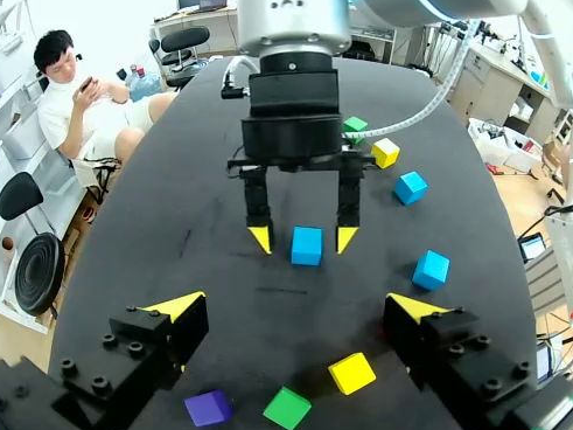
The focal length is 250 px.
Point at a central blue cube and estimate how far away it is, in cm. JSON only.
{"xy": [308, 245], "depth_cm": 25.0}
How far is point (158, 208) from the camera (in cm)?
31.2
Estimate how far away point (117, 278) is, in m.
0.245
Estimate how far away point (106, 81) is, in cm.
84.2
